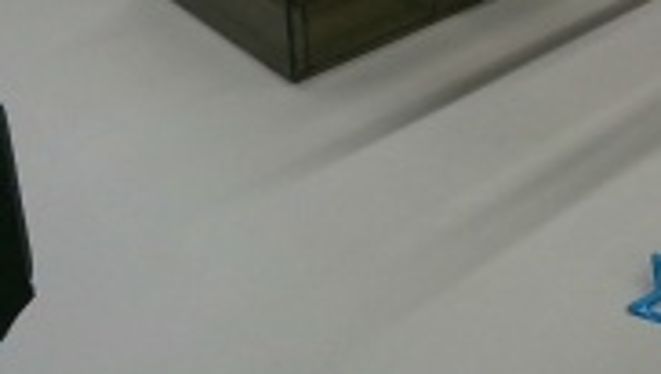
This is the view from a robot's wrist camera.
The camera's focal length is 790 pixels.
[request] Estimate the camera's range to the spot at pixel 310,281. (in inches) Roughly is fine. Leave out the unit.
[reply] 10
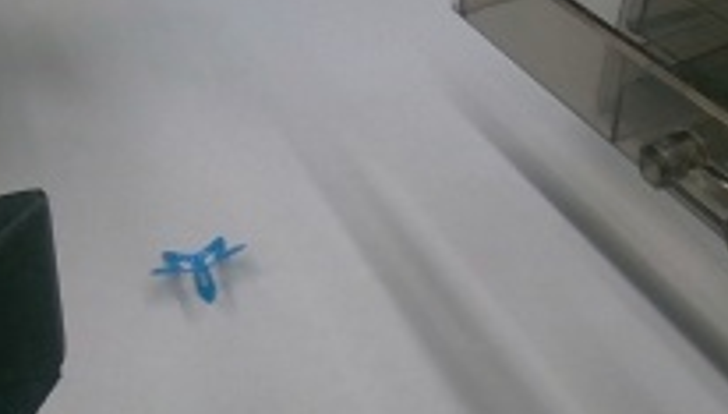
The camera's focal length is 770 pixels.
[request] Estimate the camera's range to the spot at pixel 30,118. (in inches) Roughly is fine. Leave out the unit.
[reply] 13
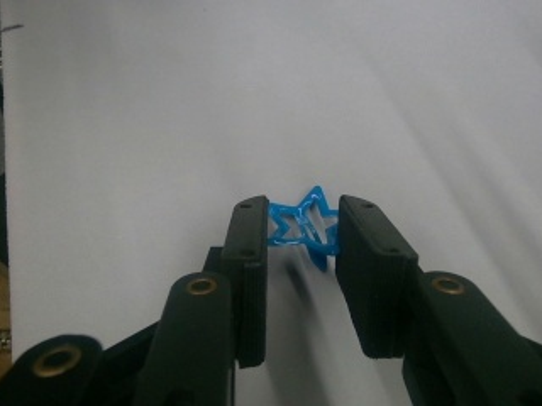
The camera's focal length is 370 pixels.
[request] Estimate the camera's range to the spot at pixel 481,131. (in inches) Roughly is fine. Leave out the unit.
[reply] 6
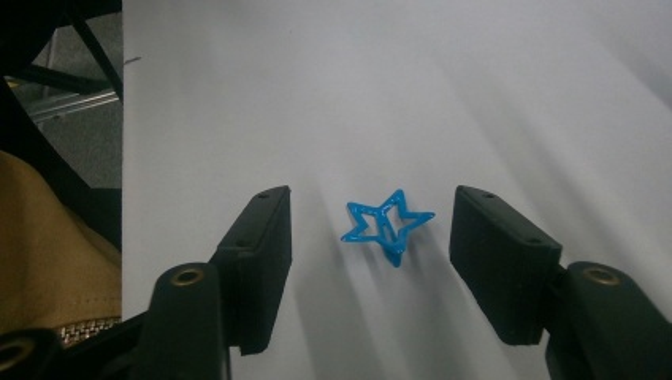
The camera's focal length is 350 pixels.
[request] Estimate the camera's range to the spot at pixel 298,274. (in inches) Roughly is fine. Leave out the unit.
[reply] 5
